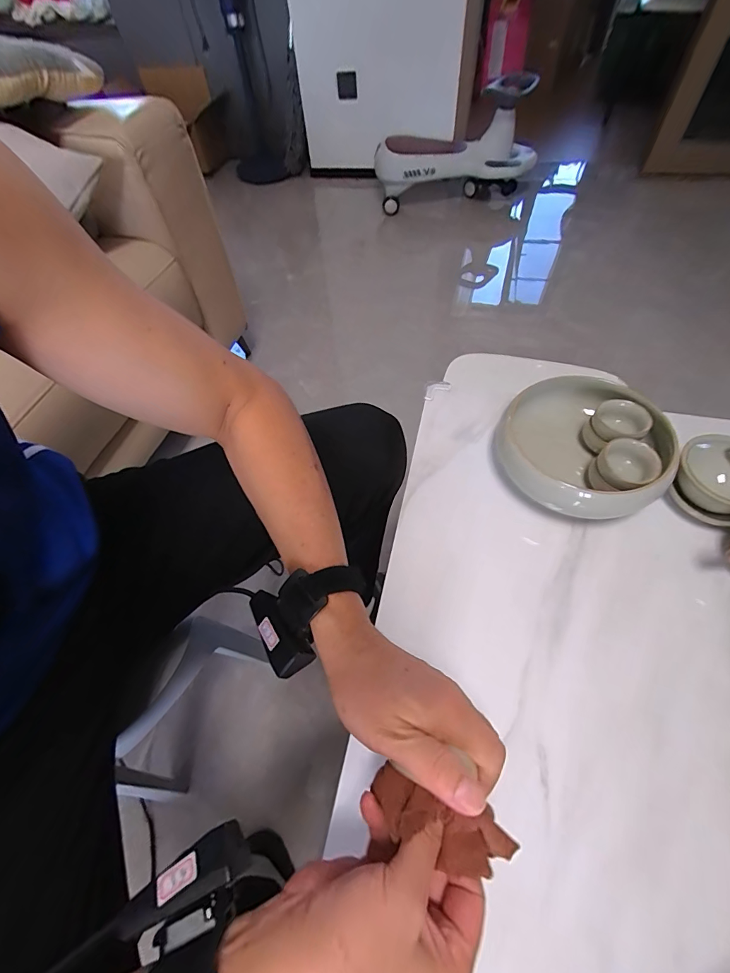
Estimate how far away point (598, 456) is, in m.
0.45
